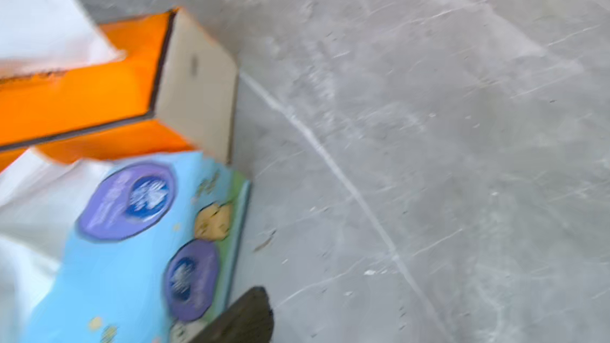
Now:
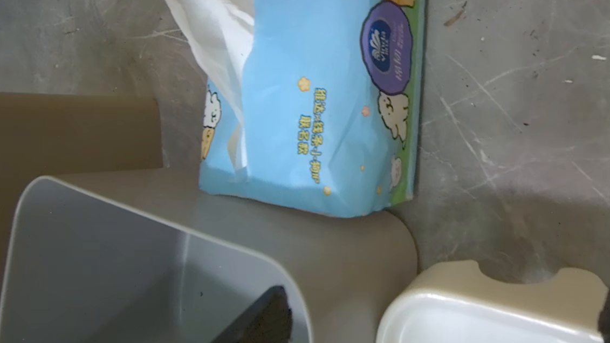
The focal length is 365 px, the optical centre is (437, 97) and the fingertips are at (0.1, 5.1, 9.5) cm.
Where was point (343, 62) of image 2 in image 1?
[141, 298]
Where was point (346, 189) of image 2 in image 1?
out of view
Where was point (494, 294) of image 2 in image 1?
out of view
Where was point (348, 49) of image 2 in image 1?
[148, 286]
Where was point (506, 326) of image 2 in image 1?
out of view
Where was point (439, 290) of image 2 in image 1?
out of view
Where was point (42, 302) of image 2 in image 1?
out of view
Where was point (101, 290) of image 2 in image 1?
out of view
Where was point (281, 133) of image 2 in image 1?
out of view
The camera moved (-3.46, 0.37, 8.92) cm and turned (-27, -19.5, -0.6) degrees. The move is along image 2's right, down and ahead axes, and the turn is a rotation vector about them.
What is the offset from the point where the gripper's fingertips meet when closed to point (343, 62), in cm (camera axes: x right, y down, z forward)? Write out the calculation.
Same point in image 1: (141, 298)
Lens distortion: small, but non-square pixels can throw off triangulation
Depth: about 15.5 cm
Right of the camera = (x - centre x) * depth / focal length = (343 - 437) * 15.5 / 365 = -4.0 cm
Down from the camera = (y - centre y) * depth / focal length = (62 - 97) * 15.5 / 365 = -1.5 cm
From the fingertips = (right, down, depth) - fingertips = (-4.0, -1.5, 15.5) - (0.1, 5.1, 9.5) = (-4.1, -6.6, 6.0) cm
If I closed now, would that point be between the fingertips? no
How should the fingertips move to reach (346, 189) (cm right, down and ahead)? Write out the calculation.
Same point in image 1: out of view, so can't triangulate
Depth: about 15.5 cm
Right of the camera: about -3.9 cm
Down from the camera: about 3.7 cm
From the fingertips = (right, down, depth) - fingertips = (-3.9, 3.7, 15.5) - (0.1, 5.1, 9.5) = (-4.0, -1.4, 6.0) cm
If I closed now, would that point be between the fingertips? no
